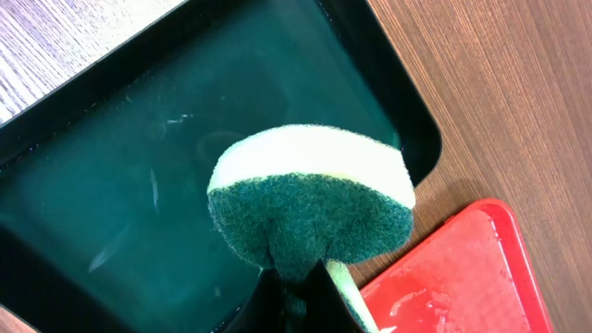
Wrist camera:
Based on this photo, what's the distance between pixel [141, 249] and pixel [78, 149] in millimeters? 75
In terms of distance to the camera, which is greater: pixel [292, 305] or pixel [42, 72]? pixel [42, 72]
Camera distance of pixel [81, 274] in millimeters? 192
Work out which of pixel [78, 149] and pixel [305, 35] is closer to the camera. pixel [78, 149]
